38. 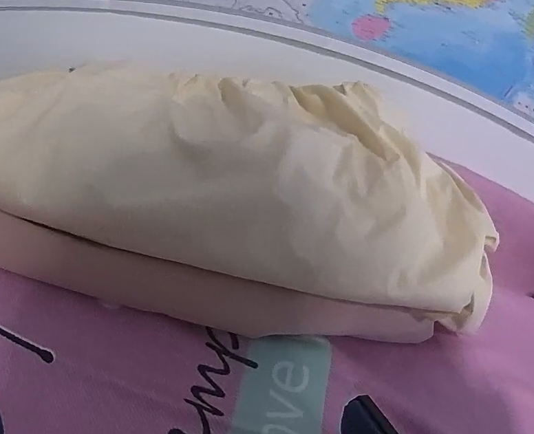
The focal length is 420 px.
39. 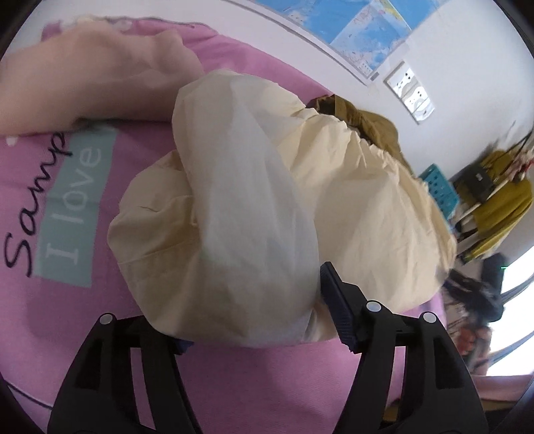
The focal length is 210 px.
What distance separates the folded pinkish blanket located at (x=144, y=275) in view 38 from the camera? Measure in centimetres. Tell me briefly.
I'd say 24.4 centimetres.
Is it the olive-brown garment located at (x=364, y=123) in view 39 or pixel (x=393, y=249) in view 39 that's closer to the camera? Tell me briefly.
It's pixel (x=393, y=249) in view 39.
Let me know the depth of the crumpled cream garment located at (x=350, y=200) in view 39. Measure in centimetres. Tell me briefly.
Estimated at 14.4 centimetres.
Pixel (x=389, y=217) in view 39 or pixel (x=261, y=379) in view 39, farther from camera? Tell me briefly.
Pixel (x=389, y=217) in view 39 is the farther one.
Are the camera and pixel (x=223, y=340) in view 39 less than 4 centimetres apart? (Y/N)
N
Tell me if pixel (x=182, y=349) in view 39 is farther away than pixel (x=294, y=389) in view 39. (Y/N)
N
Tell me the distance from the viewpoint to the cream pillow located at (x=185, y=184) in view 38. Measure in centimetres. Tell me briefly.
Depth: 24.7 centimetres.
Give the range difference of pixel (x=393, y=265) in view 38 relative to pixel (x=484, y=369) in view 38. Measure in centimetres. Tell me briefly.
That's about -5.3 centimetres.
